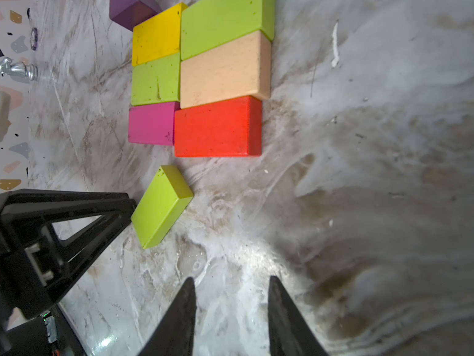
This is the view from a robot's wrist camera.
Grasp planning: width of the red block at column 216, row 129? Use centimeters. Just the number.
2.9
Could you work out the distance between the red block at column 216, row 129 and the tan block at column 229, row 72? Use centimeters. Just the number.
2.9
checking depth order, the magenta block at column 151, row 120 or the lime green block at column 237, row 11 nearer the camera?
lime green block
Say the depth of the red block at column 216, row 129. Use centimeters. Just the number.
11.8
